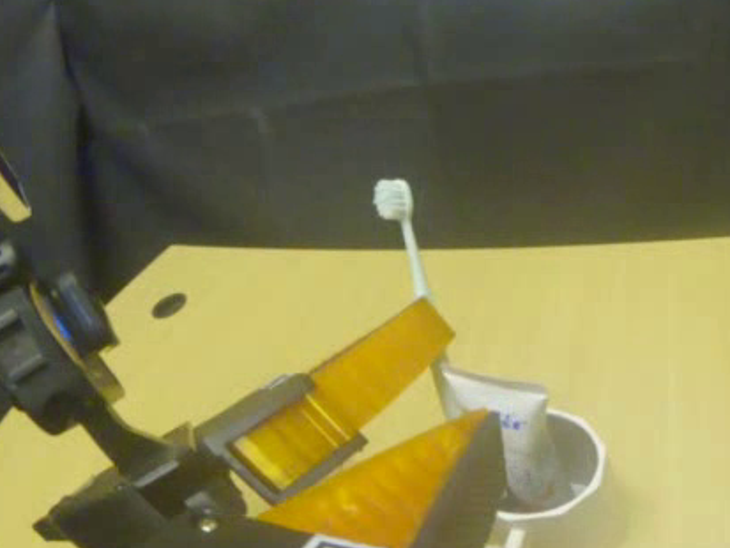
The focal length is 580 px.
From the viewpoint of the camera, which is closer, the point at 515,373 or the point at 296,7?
the point at 515,373

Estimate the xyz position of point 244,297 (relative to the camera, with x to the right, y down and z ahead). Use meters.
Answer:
(-0.148, 0.036, 0.675)

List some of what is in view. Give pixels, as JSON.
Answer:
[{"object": "cup", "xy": [555, 471]}, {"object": "toothpaste", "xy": [511, 418]}]

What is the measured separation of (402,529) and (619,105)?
0.558 meters

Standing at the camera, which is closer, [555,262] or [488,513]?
[488,513]

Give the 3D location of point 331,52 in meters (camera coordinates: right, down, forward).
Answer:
(-0.061, -0.306, 0.679)

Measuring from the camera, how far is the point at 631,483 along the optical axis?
1.026ft

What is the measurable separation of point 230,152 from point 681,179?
0.657m

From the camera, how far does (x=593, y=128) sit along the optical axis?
0.556m

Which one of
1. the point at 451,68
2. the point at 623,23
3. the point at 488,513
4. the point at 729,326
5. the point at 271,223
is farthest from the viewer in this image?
the point at 271,223

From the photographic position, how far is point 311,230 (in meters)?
0.866

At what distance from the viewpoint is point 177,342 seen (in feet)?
2.095

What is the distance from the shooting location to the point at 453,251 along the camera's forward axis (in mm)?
617

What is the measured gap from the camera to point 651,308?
16.99 inches

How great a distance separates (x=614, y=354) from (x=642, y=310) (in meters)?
0.060

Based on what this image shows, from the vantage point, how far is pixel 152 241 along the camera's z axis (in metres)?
1.069

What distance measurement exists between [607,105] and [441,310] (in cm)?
30.1

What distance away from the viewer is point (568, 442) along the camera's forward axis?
0.282m
